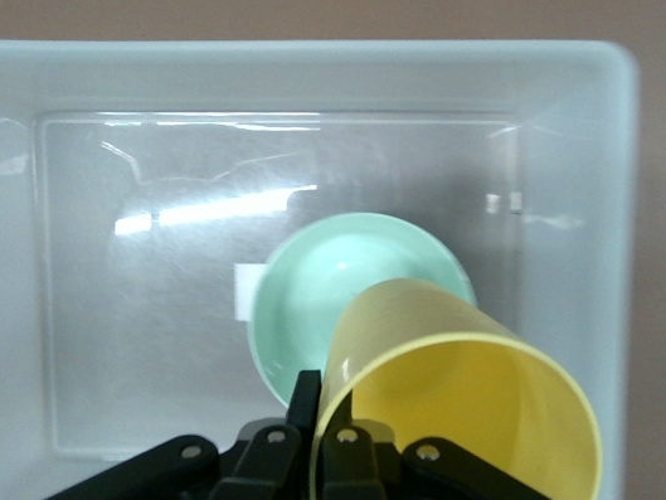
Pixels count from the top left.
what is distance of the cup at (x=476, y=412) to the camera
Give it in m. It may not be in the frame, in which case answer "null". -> Approximately 0.188 m.
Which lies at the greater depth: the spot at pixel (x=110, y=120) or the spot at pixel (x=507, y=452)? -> The spot at pixel (x=110, y=120) is the more distant one.
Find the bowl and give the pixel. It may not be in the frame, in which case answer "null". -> (x=325, y=292)
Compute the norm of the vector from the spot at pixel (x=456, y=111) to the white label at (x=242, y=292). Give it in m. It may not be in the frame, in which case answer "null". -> It's about 0.171 m.
